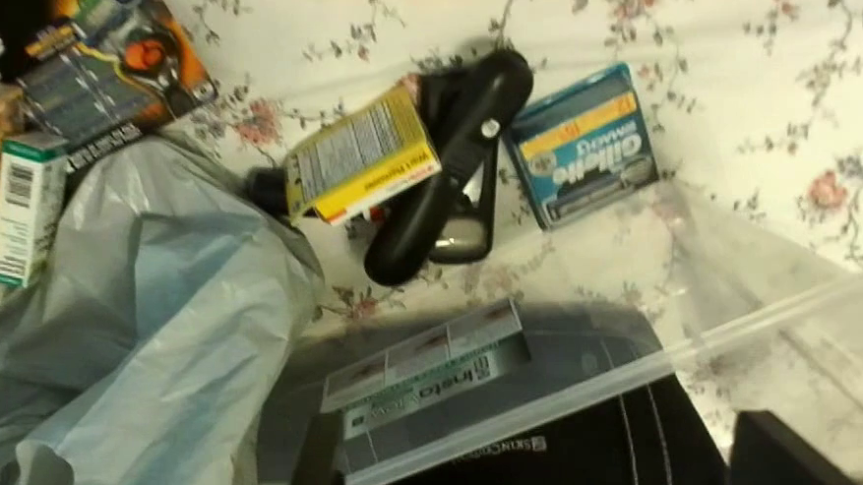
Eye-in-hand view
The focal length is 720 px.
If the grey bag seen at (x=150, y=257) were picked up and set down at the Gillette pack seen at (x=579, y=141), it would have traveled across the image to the right.
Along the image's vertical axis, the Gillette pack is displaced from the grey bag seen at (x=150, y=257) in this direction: up.
